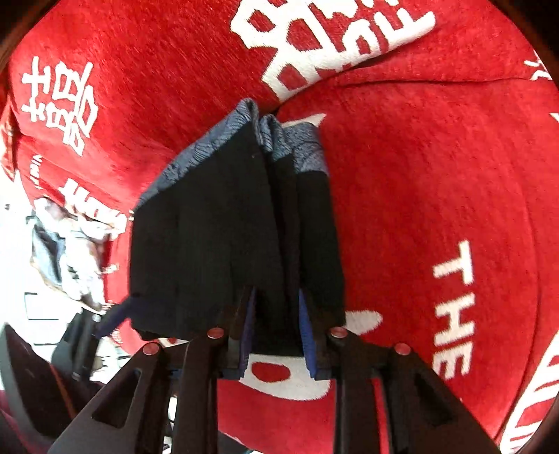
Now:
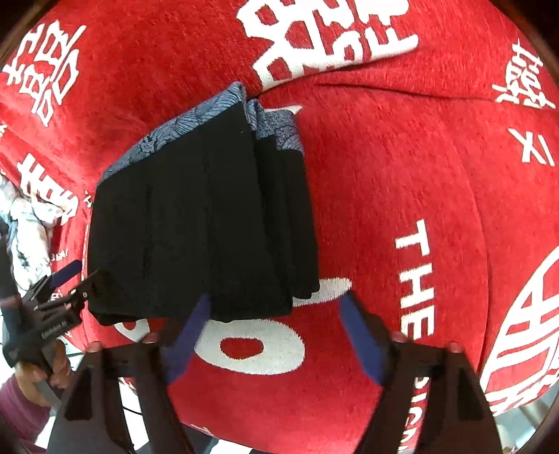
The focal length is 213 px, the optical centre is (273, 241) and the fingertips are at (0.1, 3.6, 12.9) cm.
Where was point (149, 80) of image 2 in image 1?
[163, 108]
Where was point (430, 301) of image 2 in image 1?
[469, 337]
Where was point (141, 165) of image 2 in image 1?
[168, 192]
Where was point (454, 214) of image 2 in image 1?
[501, 230]
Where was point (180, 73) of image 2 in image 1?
[191, 98]
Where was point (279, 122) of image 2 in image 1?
[297, 139]
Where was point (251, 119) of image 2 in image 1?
[264, 139]
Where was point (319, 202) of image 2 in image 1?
[349, 228]
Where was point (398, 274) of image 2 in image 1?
[434, 307]
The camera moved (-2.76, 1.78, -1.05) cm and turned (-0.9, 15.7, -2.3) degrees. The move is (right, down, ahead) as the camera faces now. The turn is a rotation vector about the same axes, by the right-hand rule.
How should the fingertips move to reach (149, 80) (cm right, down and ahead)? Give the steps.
Match in image 1: (163, 108)
Lens distortion: too large to triangulate
Depth by eye ~ 15.3 cm
Right of the camera ~ -13.7 cm
Down from the camera ~ -17.8 cm
Offset = (right, down, depth) - fingertips = (-13.7, -17.8, 15.3) - (0.1, 3.6, 12.9) = (-13.8, -21.4, 2.4) cm
If I closed now, would that point be between the fingertips? no
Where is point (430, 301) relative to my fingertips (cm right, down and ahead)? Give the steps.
Match in image 1: (469, 337)
Lens distortion: too large to triangulate
Depth by eye ~ 12.6 cm
Right of the camera ~ 12.1 cm
Down from the camera ~ 4.6 cm
Offset = (right, down, depth) - fingertips = (12.1, 4.6, 12.6) - (0.1, 3.6, 12.9) = (12.0, 1.0, -0.3) cm
If I closed now, would that point be between the fingertips? no
